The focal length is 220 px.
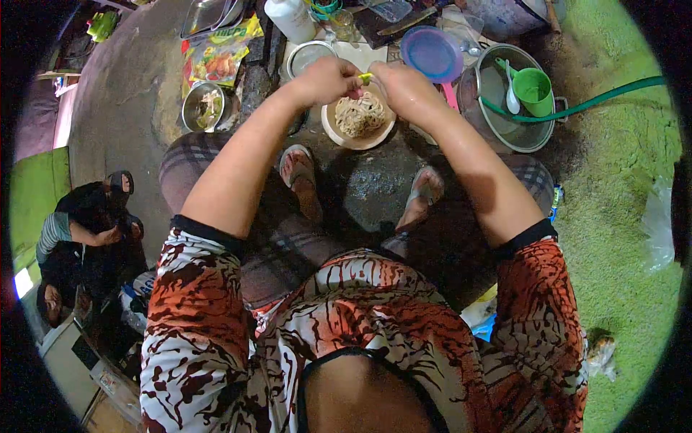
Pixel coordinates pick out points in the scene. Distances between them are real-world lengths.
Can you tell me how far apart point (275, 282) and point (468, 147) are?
0.36m

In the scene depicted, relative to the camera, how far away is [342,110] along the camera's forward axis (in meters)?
0.66

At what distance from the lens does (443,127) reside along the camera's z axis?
258 mm

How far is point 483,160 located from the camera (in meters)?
0.25

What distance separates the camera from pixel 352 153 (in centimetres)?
69.1

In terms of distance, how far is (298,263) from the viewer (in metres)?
0.37

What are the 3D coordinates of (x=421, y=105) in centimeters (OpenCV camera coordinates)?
(9.4, -14.1, 26.2)

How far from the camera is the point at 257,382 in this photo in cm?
13.3

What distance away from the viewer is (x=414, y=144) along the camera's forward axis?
0.70m

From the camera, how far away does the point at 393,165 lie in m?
0.68

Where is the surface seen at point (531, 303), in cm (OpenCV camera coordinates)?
(19.6, 9.9, 16.6)

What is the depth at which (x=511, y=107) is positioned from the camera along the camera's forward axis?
1.638 ft

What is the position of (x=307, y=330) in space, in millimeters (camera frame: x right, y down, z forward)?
(-44, 119, 197)
